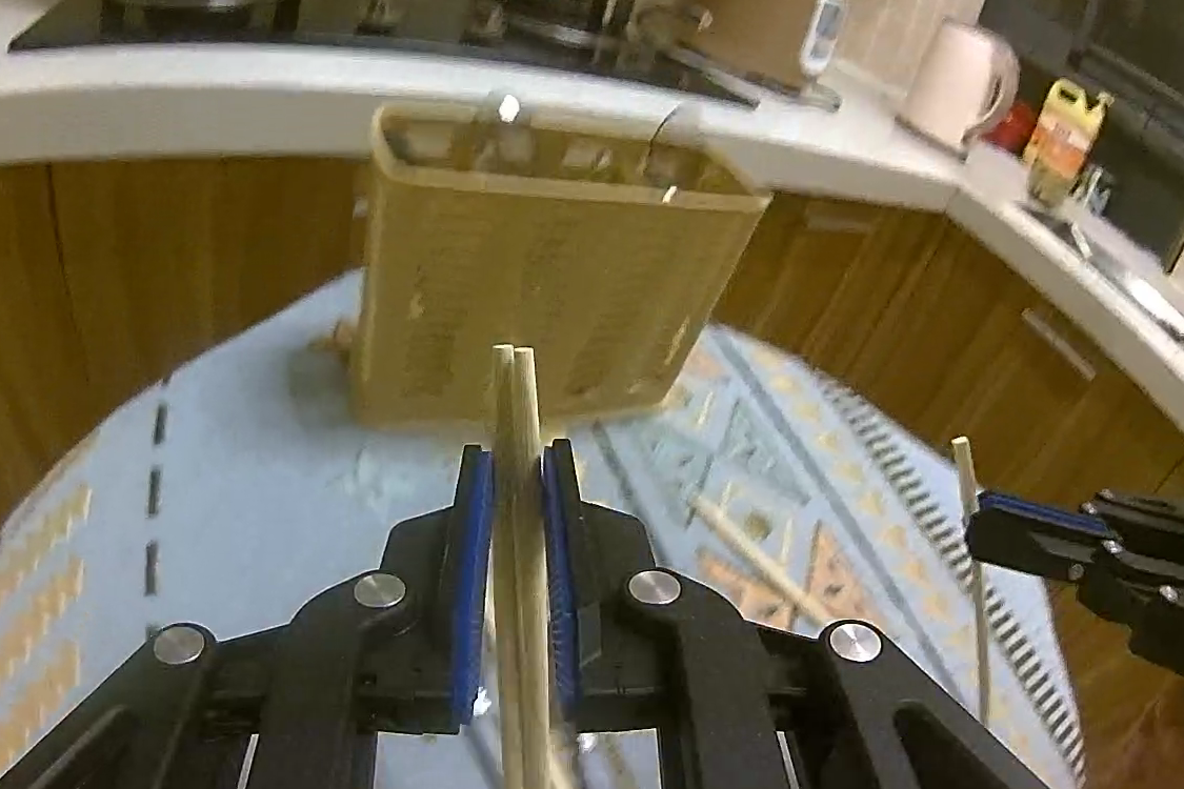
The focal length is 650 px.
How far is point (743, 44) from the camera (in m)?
0.827
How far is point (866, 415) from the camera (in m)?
0.418
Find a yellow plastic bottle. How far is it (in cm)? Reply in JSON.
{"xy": [1056, 147], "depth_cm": 101.6}
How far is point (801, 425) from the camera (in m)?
0.395
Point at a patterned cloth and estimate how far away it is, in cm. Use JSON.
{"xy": [232, 493], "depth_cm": 26.7}
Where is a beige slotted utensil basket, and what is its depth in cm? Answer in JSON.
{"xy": [587, 242], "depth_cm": 27.5}
